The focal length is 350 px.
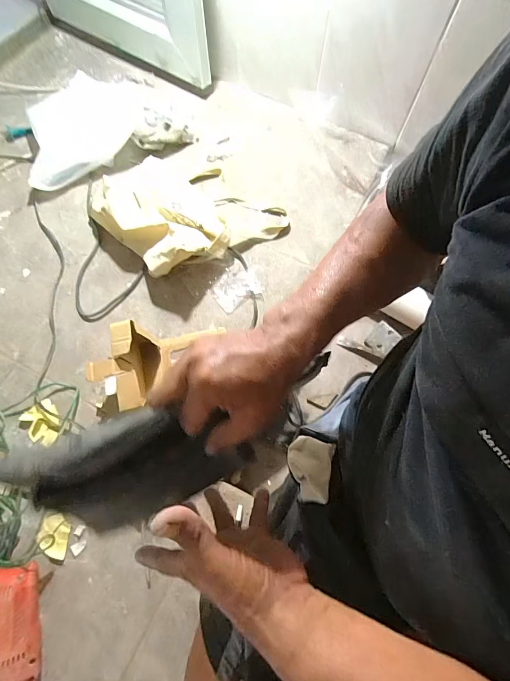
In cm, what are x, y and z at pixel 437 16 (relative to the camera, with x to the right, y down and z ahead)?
(46.1, -82.0, 84.2)

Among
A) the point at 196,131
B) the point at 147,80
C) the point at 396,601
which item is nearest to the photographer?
the point at 396,601

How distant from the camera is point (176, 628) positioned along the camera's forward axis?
1.898 ft

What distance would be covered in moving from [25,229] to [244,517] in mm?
843

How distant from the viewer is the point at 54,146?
904 mm

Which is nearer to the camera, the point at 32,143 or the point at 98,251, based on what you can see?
the point at 98,251

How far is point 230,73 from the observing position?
3.606 feet

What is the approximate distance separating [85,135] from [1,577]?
983 millimetres

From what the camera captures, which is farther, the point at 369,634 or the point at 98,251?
the point at 98,251

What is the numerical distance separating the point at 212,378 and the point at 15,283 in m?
0.77

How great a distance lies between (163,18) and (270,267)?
0.74m

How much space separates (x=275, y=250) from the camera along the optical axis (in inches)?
32.66

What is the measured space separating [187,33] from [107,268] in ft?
2.17

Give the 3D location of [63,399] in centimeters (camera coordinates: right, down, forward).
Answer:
(-39.1, 12.0, 71.3)

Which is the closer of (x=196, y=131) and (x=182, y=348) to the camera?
(x=182, y=348)

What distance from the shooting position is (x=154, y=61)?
3.271 ft

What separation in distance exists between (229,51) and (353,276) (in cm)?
107.1

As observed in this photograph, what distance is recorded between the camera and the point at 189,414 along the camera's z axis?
29.9 cm

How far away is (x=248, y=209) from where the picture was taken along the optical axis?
0.86 metres

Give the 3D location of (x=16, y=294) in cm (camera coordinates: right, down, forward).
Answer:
(-55.3, -10.7, 80.0)

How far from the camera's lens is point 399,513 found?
0.30 metres

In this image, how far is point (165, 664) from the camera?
0.56 meters

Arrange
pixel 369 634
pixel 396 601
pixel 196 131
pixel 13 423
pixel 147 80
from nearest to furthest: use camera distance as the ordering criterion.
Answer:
pixel 369 634 → pixel 396 601 → pixel 13 423 → pixel 196 131 → pixel 147 80
